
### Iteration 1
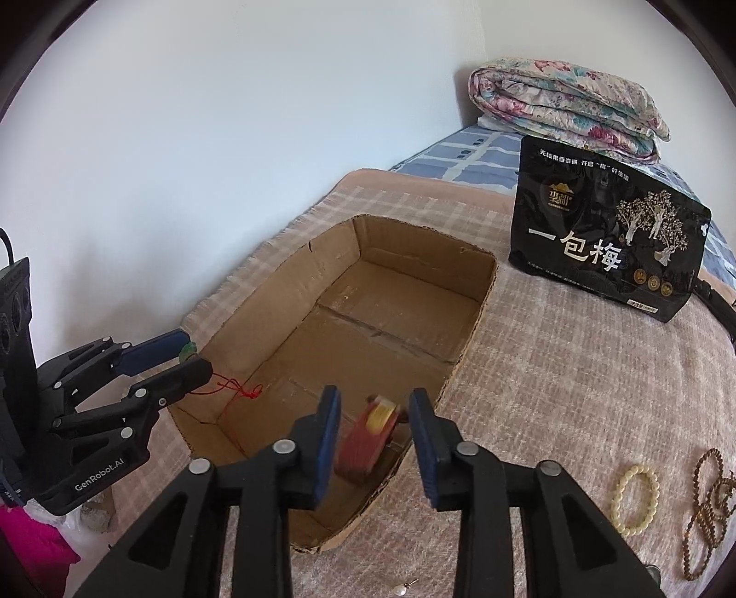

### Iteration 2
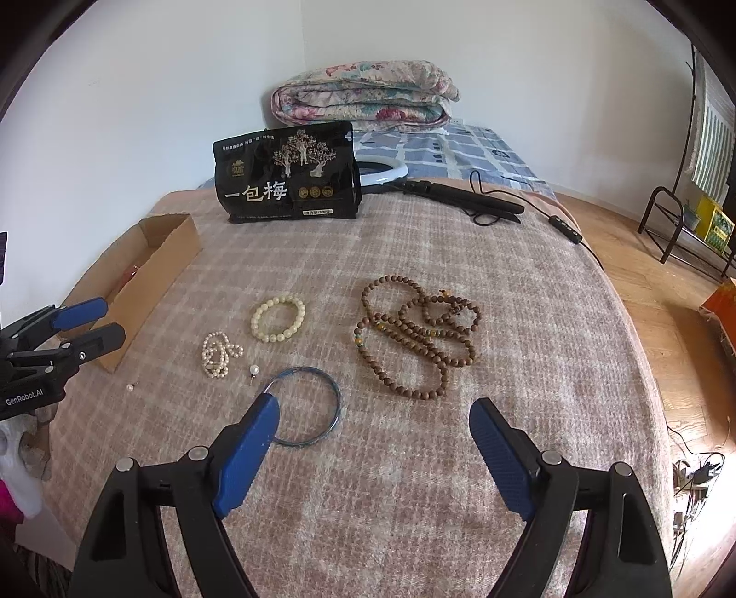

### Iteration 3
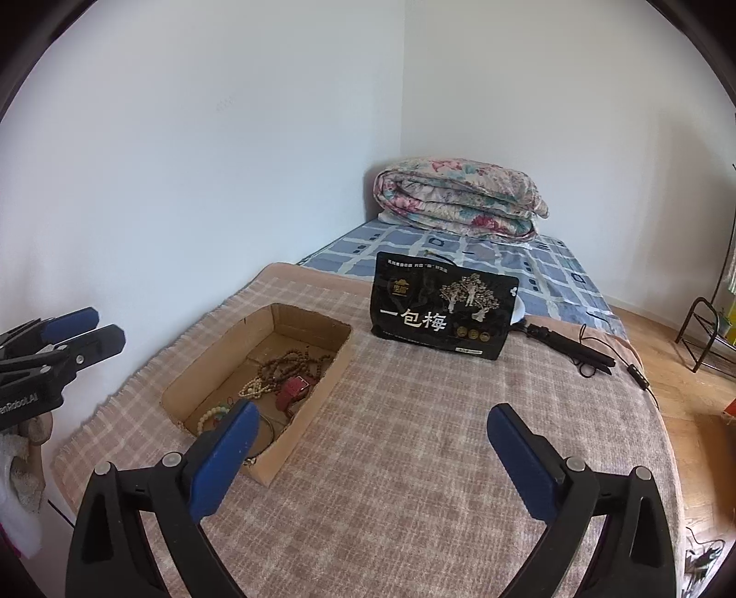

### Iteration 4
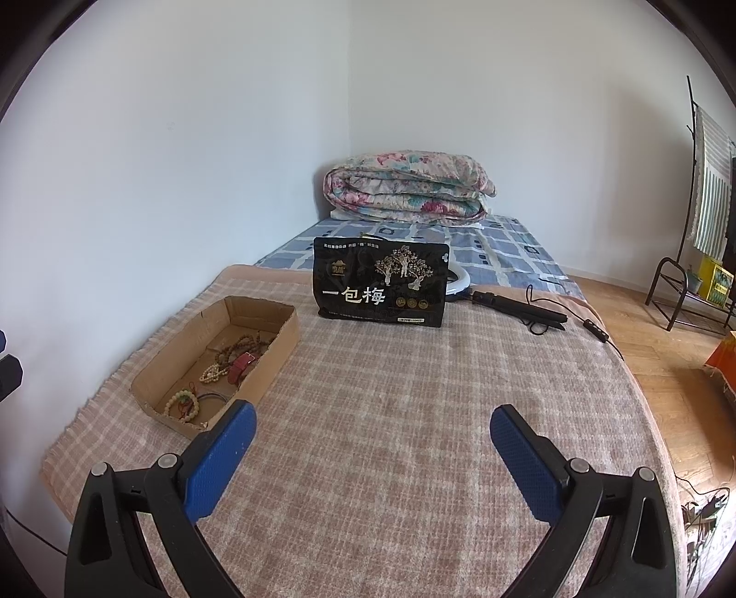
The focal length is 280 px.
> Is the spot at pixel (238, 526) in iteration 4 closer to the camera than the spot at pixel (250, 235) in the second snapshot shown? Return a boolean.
True
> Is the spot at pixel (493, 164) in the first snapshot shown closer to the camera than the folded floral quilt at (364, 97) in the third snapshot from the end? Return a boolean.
True
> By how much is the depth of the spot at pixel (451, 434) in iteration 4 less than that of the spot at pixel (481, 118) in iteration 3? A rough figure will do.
86 cm
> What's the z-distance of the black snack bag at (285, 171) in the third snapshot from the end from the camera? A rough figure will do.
About 37 cm
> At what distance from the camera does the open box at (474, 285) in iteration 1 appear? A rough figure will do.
About 25 cm
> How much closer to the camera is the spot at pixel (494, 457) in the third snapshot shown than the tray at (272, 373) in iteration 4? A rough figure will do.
8 cm
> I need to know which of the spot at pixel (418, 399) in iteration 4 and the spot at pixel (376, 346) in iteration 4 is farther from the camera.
The spot at pixel (376, 346) in iteration 4
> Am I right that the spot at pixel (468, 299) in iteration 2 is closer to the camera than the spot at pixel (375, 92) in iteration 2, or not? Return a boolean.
True
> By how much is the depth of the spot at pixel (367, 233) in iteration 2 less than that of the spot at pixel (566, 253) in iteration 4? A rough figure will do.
111 cm
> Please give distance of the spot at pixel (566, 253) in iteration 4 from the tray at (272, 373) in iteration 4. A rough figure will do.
About 186 cm
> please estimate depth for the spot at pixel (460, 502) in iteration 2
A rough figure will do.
About 16 cm
